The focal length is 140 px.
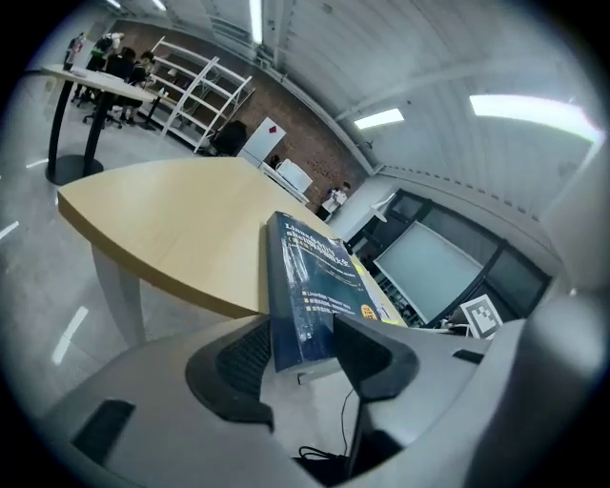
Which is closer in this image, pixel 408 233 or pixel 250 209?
pixel 250 209

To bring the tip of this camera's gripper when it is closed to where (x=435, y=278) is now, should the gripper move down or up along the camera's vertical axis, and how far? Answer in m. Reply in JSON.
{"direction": "down", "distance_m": 0.493}

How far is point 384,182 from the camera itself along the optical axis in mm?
3296

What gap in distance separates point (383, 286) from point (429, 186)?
2175 millimetres

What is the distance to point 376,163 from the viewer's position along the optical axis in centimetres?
360.5

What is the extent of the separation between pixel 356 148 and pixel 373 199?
138.7 centimetres

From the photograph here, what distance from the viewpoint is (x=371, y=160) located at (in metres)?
3.593

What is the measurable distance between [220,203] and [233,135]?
3628mm

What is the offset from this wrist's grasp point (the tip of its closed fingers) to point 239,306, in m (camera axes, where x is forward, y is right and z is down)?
(0.017, -0.069, 0.006)

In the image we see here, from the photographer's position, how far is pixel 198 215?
6.82 inches

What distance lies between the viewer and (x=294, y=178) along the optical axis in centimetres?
190.8

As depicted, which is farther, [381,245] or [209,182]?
[381,245]

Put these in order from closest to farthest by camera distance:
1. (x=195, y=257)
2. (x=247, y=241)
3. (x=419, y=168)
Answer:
(x=195, y=257) → (x=247, y=241) → (x=419, y=168)

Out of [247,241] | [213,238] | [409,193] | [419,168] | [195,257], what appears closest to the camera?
[195,257]

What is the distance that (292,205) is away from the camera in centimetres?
71.3

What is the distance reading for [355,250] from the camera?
354.7cm

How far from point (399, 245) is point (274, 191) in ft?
9.368

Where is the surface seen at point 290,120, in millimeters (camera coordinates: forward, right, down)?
(2872, -313, -3039)

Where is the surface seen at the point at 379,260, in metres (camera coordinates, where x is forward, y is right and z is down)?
(2.803, 1.604, 0.331)

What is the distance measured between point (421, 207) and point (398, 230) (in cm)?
68.6

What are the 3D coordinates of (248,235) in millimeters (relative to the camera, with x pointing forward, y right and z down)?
(231, -91, -15)

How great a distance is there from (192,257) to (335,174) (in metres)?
4.294

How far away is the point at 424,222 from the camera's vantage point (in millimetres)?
2435

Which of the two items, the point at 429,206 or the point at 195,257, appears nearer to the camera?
the point at 195,257

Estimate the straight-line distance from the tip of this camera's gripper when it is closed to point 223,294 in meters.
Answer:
0.084

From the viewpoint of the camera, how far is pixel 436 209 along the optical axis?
231.1 centimetres

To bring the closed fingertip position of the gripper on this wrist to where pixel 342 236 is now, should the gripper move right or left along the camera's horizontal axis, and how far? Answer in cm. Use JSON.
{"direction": "right", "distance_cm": 99.2}
